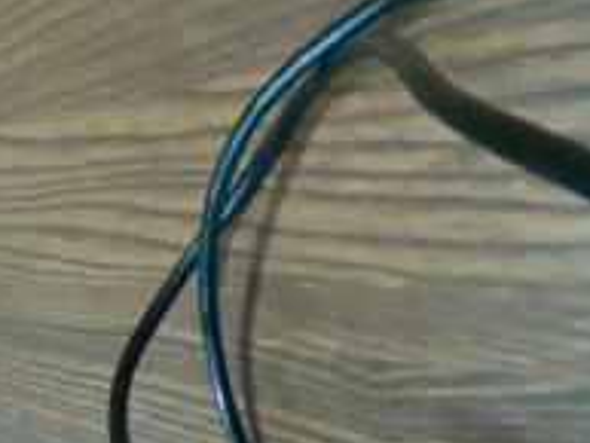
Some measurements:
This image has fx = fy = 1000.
- Depth of pixel x=346, y=163 from the viewer?
- 23.7 cm
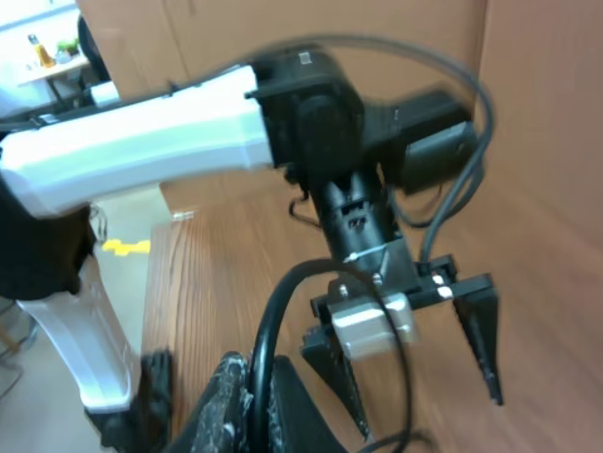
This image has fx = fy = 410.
- Depth of pixel x=374, y=364 from the viewer?
- 62.6 cm
